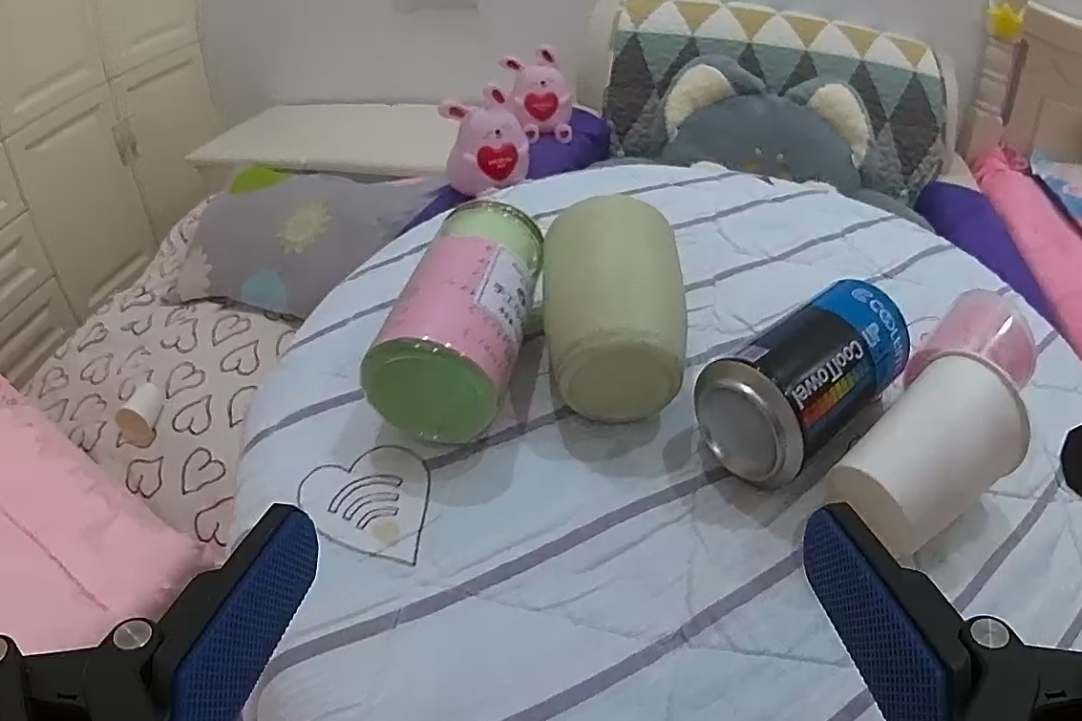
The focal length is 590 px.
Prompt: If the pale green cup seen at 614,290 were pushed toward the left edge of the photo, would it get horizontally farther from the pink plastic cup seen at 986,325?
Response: yes

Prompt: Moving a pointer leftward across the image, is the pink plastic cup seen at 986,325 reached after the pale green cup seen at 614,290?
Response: no

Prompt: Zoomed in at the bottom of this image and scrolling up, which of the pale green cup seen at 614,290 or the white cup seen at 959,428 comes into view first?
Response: the white cup

